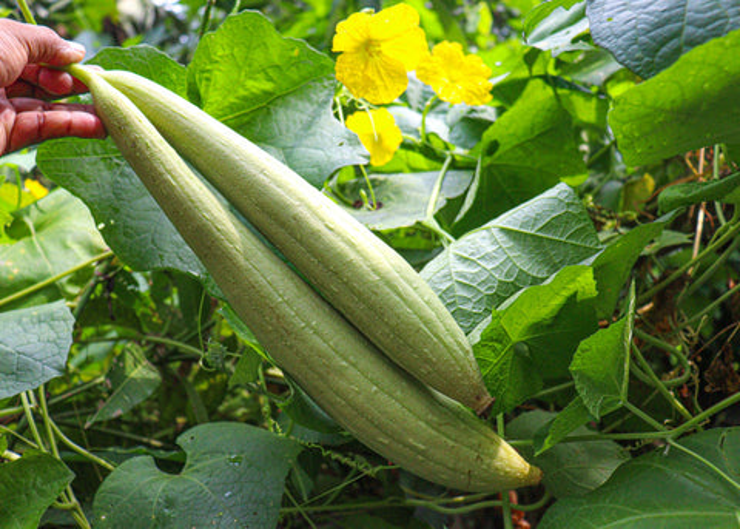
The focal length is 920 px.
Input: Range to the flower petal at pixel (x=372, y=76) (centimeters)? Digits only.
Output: 62.2
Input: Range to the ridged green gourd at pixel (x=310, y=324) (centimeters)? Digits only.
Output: 47.8
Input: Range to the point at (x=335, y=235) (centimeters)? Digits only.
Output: 48.0
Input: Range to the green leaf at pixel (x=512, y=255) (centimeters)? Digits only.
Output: 56.1
